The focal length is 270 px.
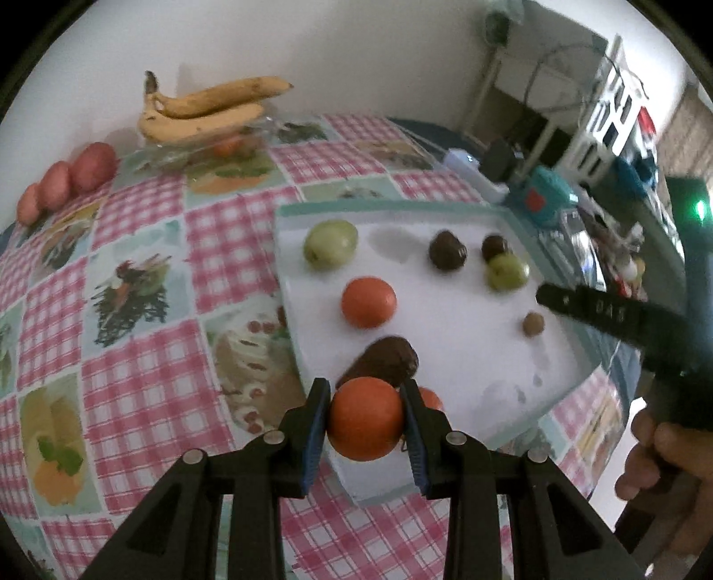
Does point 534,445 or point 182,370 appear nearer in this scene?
point 182,370

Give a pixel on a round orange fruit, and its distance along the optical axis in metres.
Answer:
[364,424], 0.093 metres

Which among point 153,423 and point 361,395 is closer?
point 361,395

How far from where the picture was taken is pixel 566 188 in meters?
0.33

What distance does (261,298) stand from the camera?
204 millimetres

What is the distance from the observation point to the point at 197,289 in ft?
0.64

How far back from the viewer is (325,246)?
0.20 metres

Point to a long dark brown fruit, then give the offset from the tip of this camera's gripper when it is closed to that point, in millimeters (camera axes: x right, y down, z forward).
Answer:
(383, 362), offset (14, -5, 37)

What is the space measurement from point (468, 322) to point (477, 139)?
57.4cm

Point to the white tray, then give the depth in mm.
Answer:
(285, 214), 227 mm

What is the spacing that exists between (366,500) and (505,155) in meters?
0.44

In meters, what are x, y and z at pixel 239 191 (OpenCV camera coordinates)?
(-0.131, -0.131, 0.253)

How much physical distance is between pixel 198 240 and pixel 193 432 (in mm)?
170

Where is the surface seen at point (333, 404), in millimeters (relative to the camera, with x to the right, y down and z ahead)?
(-11, 35, 101)

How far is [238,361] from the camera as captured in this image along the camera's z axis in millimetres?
176

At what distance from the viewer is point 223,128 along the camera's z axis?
0.24 meters

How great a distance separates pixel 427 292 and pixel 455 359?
0.216 ft

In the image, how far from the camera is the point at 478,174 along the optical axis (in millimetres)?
361

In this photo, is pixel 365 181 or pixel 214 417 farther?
pixel 365 181

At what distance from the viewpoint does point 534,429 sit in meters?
0.19
